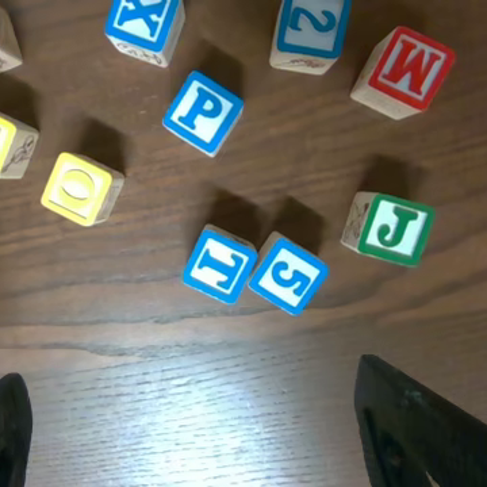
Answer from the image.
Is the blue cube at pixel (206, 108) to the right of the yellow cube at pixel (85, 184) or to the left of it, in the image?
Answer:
right
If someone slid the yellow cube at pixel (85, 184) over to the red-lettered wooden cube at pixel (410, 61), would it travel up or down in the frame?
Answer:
up
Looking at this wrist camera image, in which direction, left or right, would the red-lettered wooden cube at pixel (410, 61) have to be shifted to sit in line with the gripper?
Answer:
left
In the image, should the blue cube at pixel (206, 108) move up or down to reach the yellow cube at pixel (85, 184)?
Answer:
down
